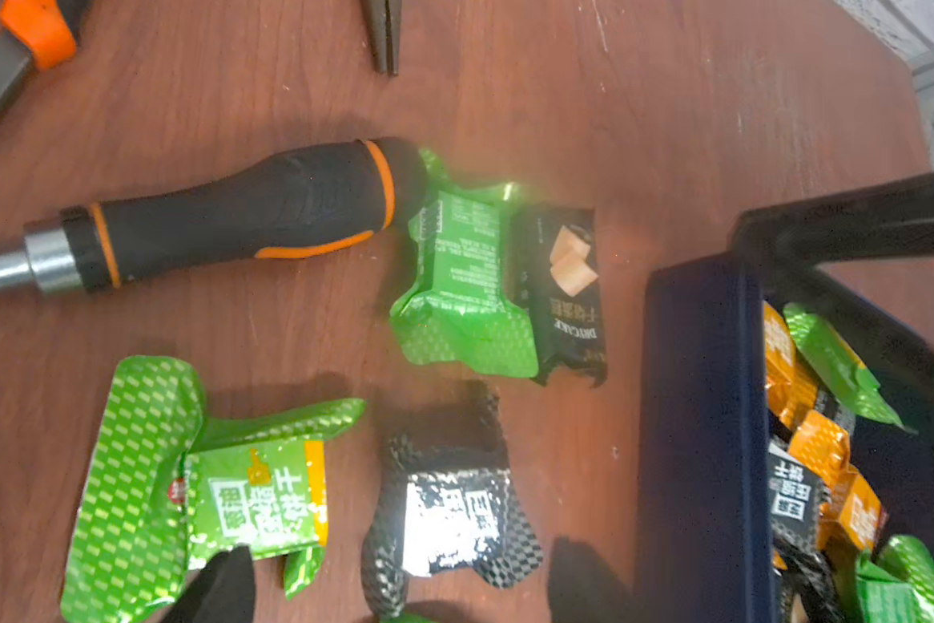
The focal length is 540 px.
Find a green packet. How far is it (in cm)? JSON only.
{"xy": [457, 318], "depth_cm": 21.1}
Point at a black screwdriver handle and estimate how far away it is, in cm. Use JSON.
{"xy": [324, 195], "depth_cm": 17.7}
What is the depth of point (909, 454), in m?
0.320
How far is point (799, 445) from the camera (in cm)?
30.5
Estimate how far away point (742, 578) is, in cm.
21.3
